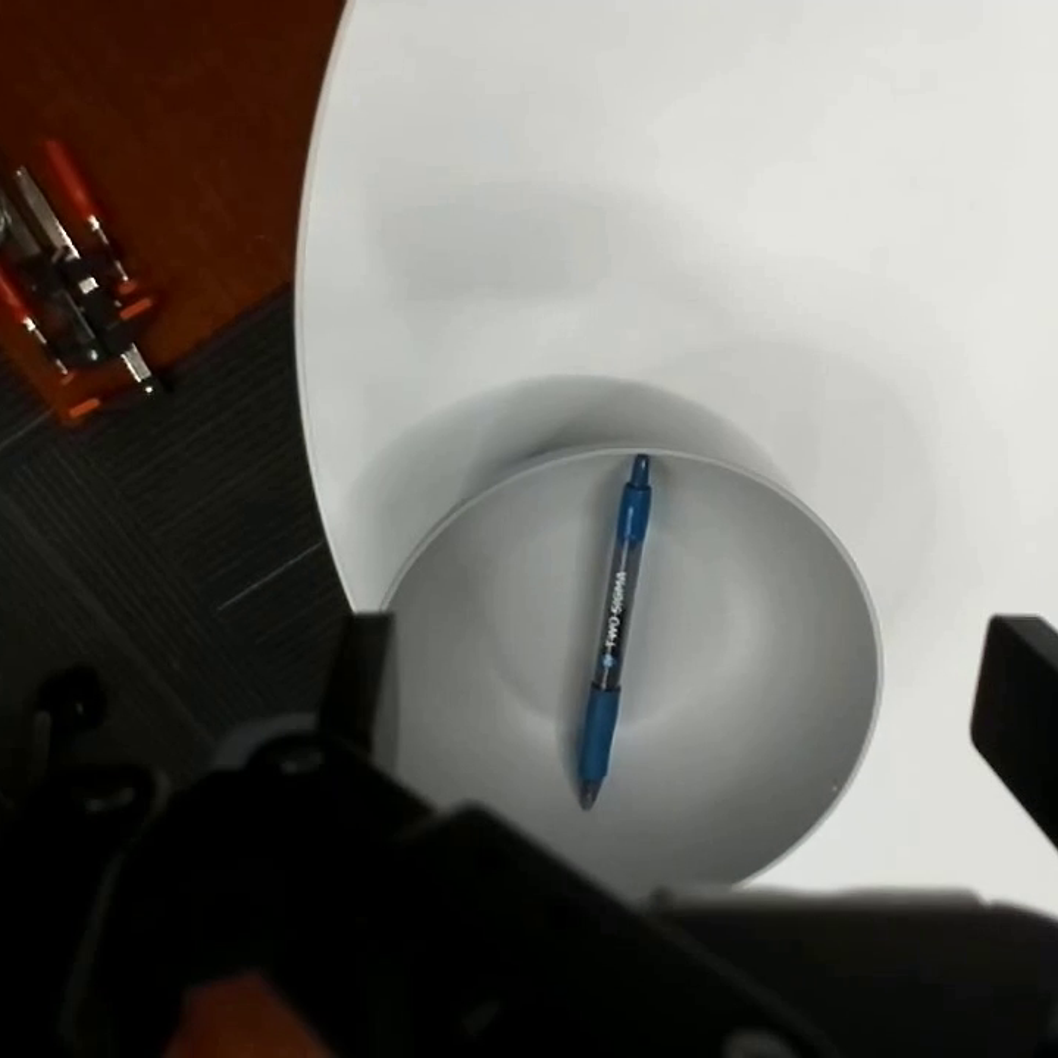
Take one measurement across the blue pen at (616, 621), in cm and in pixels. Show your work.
Real size ≈ 13.8 cm
Opposite edges: (585, 808), (644, 455)
Size in the image = √((644 - 585)² + (808 - 455)²) = 358 px
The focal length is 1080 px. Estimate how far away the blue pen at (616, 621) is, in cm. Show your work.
Depth = focal length × real size / size in the image = 1080 × 13.8 / 358 = 41.6 cm
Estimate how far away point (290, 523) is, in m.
1.174
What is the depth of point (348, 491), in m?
0.392
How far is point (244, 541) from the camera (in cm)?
117.9
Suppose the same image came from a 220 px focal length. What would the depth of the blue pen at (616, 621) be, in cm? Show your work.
Depth = focal length × real size / size in the image = 220 × 13.8 / 358 = 8.5 cm
